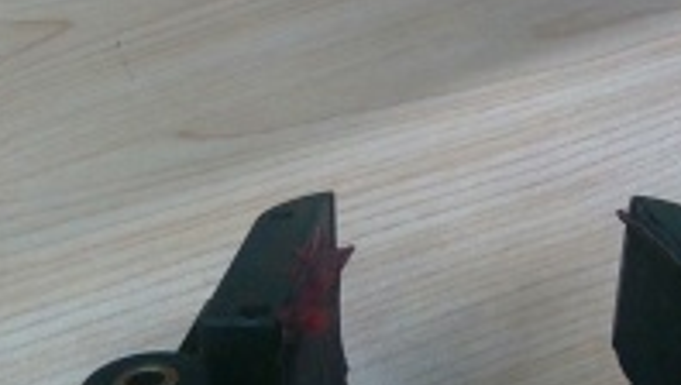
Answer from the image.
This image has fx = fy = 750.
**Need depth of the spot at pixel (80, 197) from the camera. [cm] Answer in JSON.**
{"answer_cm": 16.3}

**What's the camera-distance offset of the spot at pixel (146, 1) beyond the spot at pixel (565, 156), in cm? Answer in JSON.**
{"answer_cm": 4.2}

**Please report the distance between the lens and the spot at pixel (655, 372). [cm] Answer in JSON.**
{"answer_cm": 8.9}

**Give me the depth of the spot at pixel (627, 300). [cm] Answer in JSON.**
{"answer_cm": 9.8}

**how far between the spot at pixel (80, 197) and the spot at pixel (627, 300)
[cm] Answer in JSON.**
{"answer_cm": 11.5}

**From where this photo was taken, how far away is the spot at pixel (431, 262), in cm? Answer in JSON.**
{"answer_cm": 14.7}

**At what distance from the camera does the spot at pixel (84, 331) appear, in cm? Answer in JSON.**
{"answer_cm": 14.3}

